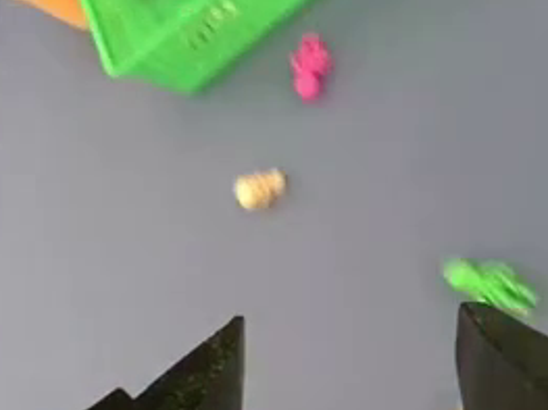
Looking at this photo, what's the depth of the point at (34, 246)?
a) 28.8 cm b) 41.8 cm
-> b) 41.8 cm
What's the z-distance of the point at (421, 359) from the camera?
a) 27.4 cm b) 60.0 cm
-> a) 27.4 cm
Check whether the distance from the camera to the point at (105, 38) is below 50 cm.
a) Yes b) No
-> a) Yes
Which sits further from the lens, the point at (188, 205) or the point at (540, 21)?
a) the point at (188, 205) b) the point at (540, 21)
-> a) the point at (188, 205)
